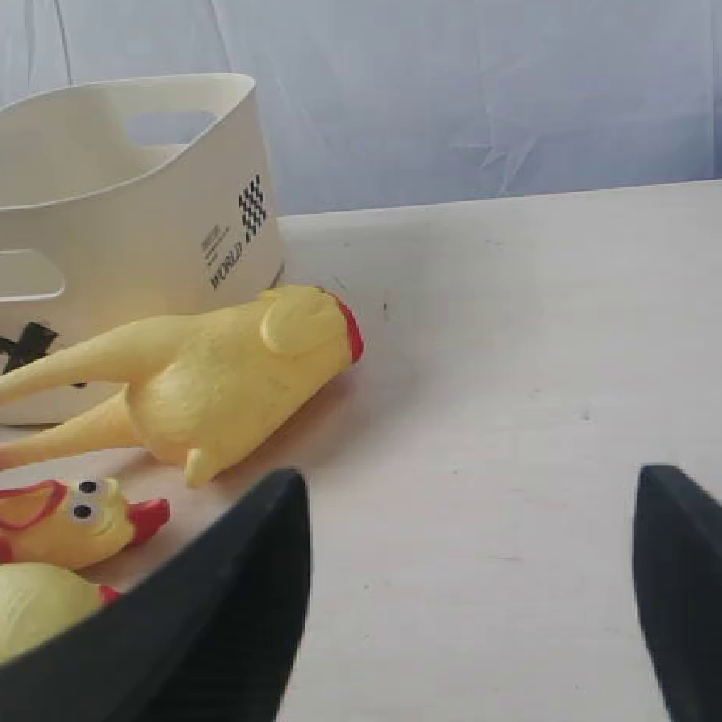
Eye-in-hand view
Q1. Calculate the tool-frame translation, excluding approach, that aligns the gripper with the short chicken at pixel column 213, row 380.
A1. 12.3 centimeters left, 8.7 centimeters down.

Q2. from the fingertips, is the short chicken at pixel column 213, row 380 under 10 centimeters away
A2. No.

